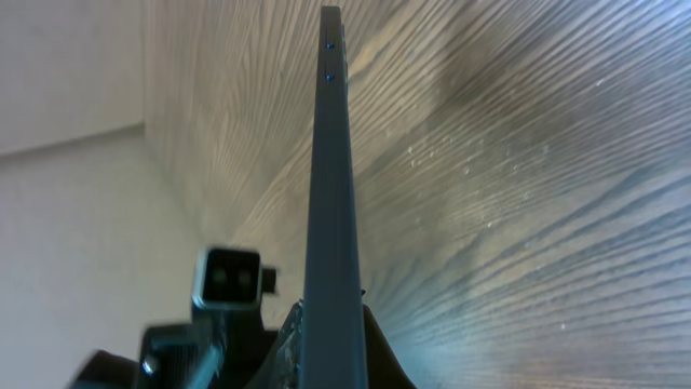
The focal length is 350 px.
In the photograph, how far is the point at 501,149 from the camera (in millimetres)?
221

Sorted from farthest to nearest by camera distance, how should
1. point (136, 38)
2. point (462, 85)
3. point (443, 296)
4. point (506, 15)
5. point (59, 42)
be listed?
1. point (136, 38)
2. point (59, 42)
3. point (443, 296)
4. point (462, 85)
5. point (506, 15)

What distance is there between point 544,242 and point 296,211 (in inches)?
11.58

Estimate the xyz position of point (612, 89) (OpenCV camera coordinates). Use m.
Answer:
(0.132, -0.051, 0.169)

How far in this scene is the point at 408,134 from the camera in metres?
0.271

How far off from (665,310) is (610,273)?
1.15 inches

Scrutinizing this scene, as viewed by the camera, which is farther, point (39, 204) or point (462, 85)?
point (39, 204)

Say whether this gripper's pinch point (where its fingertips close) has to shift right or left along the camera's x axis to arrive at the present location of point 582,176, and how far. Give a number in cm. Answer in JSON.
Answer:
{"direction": "right", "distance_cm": 13.3}

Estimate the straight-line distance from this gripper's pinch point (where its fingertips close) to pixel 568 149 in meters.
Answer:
0.170

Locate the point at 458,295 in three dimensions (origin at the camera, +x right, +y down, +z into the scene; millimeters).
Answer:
(99, 87, 299)

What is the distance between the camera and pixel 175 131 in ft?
2.258

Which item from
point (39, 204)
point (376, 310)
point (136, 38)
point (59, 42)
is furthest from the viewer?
point (39, 204)

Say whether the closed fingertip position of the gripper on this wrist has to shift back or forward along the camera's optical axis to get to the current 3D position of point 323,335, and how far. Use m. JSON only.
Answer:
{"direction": "back", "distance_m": 0.031}

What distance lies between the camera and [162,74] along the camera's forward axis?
0.620m

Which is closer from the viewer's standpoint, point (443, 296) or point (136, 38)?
point (443, 296)

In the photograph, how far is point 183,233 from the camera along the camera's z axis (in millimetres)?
873

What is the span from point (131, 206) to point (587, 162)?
3.054 ft

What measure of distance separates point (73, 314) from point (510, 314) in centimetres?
85.5

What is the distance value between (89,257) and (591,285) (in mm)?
919

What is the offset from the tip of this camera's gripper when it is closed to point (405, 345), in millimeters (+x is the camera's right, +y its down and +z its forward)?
(70, 133, 292)

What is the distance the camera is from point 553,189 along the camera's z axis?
0.680ft

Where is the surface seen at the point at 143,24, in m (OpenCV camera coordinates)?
(-0.342, -0.289, 0.594)

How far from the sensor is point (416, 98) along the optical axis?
25.3cm

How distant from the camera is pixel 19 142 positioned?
68.5 centimetres

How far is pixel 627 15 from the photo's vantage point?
0.155 meters

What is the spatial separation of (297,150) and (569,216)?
270 millimetres

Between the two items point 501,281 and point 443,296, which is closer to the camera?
point 501,281
